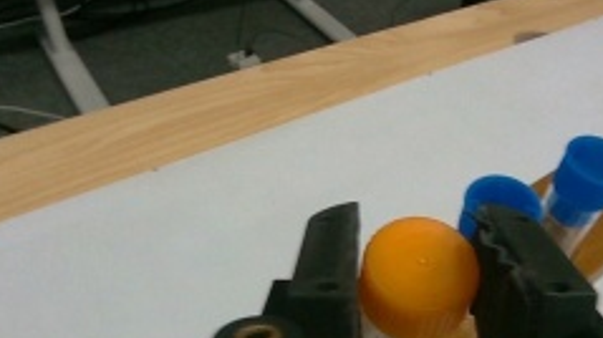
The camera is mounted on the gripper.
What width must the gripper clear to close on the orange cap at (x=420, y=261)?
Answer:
18 mm.
